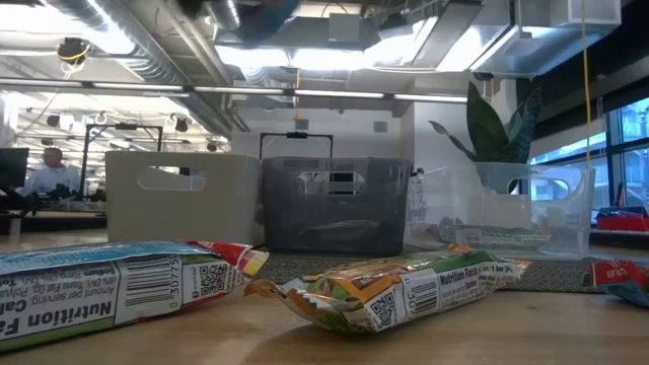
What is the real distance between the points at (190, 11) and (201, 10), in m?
0.009
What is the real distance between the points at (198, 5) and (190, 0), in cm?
0.7
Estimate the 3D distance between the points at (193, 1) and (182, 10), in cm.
2.7
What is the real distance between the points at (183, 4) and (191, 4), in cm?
1.1
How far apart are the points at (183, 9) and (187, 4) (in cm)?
1.9
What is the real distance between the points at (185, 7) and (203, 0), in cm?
2.4
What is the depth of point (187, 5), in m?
0.252
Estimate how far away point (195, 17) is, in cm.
27.2
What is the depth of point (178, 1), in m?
0.251
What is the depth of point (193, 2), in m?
0.249
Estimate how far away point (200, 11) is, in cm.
26.2
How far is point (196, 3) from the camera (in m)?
0.250
